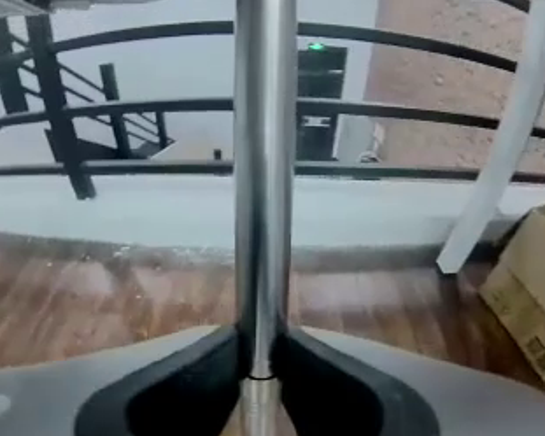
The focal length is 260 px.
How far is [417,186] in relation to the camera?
871 mm

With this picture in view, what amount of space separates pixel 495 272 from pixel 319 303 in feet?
1.528

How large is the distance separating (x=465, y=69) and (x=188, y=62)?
448.8 centimetres

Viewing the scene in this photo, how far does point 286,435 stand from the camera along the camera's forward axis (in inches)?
15.90

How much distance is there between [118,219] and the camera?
72.0 centimetres

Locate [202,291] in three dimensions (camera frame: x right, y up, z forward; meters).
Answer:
(-0.175, -0.187, 0.646)

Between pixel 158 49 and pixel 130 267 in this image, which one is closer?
pixel 130 267

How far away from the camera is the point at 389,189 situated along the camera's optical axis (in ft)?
2.803

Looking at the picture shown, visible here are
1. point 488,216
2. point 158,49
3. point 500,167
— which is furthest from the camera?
point 158,49

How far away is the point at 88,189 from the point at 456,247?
109.9 cm

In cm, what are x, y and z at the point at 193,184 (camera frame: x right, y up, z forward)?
(-26.1, 10.9, 84.6)

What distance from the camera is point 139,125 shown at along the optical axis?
159.47 inches

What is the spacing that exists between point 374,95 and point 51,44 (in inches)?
223.37

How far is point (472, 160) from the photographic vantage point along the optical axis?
2.520 metres

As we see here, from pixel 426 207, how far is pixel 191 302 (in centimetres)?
73.9

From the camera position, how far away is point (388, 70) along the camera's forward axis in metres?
4.269

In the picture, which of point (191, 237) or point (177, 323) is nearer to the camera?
point (177, 323)

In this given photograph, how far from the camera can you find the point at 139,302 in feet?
1.986

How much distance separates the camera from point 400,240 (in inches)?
30.88

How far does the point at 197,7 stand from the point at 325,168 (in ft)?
16.774

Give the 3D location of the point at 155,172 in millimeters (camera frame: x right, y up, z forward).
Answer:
(-330, 126, 698)

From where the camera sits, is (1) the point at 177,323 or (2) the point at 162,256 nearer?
(1) the point at 177,323

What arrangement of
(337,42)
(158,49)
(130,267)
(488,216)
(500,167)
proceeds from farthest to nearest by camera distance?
(337,42), (158,49), (130,267), (488,216), (500,167)
